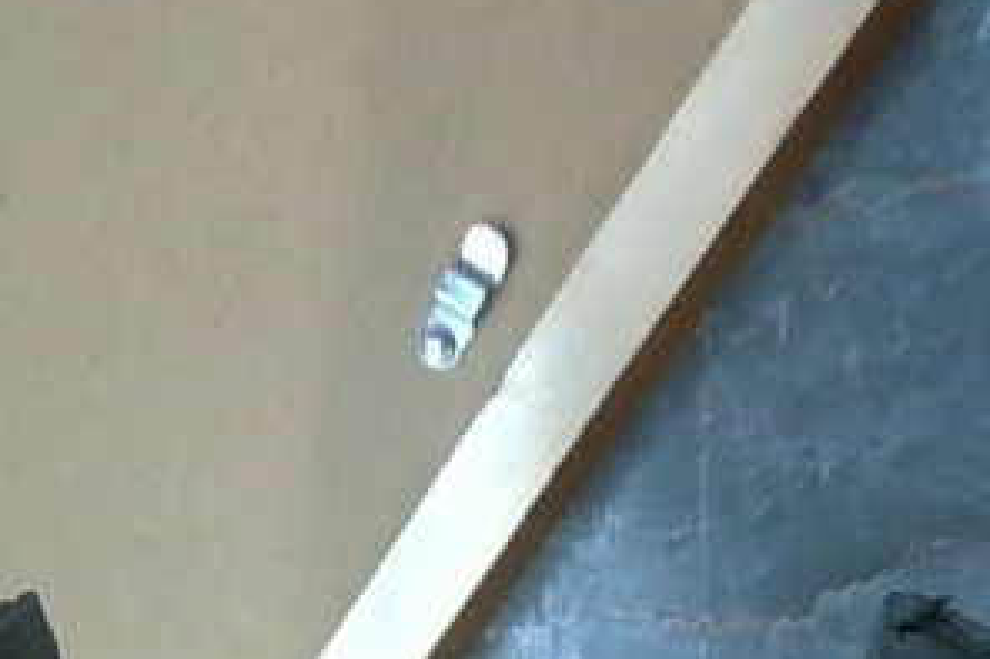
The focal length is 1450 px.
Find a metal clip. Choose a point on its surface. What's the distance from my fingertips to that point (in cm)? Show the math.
Where the fingertips would meet: at (458, 630), depth ≈ 15.0 cm
Metal clip: at (476, 269), depth ≈ 22.7 cm
Ahead = object depth − fingertip depth = 22.7 − 15.0 = 7.7 cm
Right of the fingertips ≈ 0.2 cm
Down from the fingertips ≈ -4.8 cm
Distance = √(ahead² + right² + down²) = √(7.7² + 0.2² + (-4.8)²) = 9.1 cm
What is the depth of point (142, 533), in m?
0.258
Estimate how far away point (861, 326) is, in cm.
20.6
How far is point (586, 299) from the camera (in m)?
0.217
